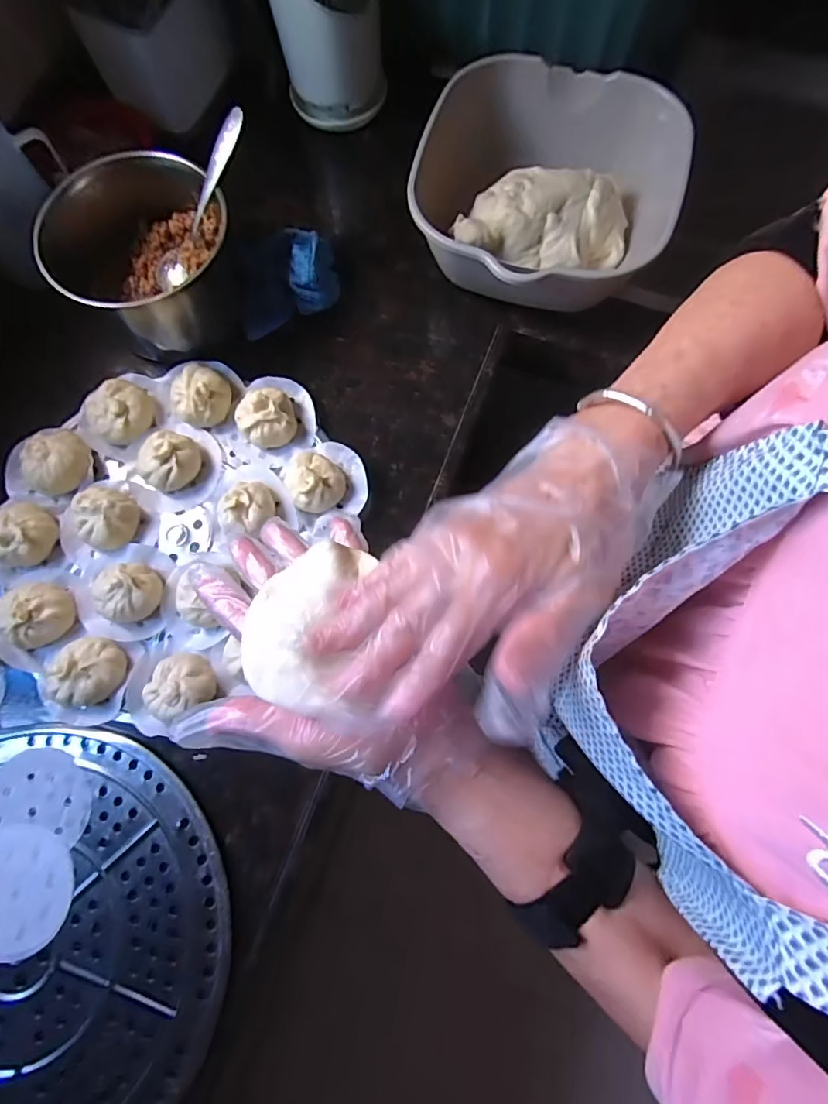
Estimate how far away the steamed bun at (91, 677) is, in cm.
45.5
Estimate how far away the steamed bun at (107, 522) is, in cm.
49.4
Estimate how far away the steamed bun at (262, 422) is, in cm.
51.0
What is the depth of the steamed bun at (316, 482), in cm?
49.4
